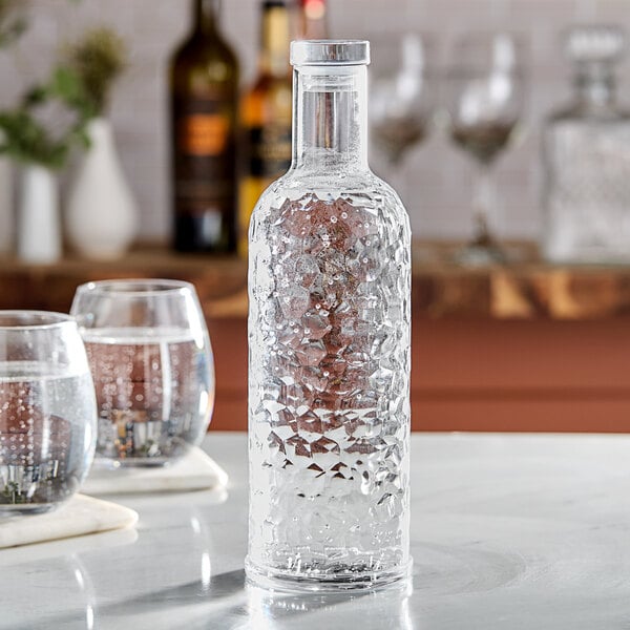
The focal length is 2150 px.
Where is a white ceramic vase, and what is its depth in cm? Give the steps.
Position in the image: (101, 200)
Endpoints: (100, 118), (101, 258)
Apparent size = √((101 - 100)² + (258 - 118)²) = 140 px
Physical size ≈ 15.4 cm
Depth = focal length × physical size / apparent size = 2150 × 15.4 / 140 = 236.5 cm
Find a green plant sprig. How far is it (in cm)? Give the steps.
Position in the image: (98, 64)
Endpoints: (97, 114), (100, 26)
Apparent size = √((100 - 97)² + (114 - 26)²) = 88 px
Physical size ≈ 9.8 cm
Depth = focal length × physical size / apparent size = 2150 × 9.8 / 88 = 239.4 cm
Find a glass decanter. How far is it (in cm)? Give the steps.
Position in the image: (330, 347)
Endpoints: (326, 586), (330, 40)
Apparent size = √((330 - 326)² + (586 - 40)²) = 546 px
Physical size ≈ 28.7 cm
Depth = focal length × physical size / apparent size = 2150 × 28.7 / 546 = 113.0 cm
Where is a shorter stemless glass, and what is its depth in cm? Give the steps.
Position in the image: (146, 368)
Endpoints: (133, 281), (161, 464)
Apparent size = √((161 - 133)² + (464 - 281)²) = 185 px
Physical size ≈ 11.1 cm
Depth = focal length × physical size / apparent size = 2150 × 11.1 / 185 = 129.0 cm
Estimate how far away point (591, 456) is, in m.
1.361
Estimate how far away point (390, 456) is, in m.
1.139
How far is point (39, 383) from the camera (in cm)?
117.8
